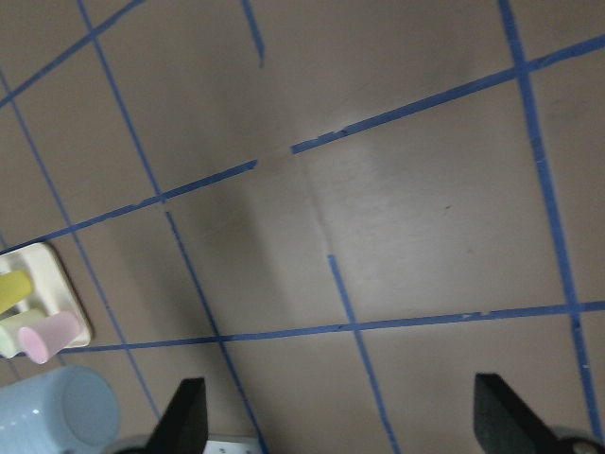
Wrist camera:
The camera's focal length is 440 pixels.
<question>What's the camera's distance to the spot at x=456, y=254?</question>
<answer>0.477 m</answer>
<question>Range to the spot at x=60, y=322?</question>
<answer>0.831 m</answer>
<question>Which one is more in the foreground, the spot at x=526, y=119 or the spot at x=303, y=111?</question>
<answer>the spot at x=526, y=119</answer>
<question>Please determine whether the spot at x=408, y=364 is closer to the camera than the spot at x=169, y=358.</question>
<answer>yes</answer>
<question>Please report the distance between the lens and the spot at x=55, y=211.</question>
<answer>0.779 m</answer>
<question>I need the actual distance from the spot at x=55, y=211 to the spot at x=60, y=322, not the on-screen one.</question>
<answer>0.215 m</answer>
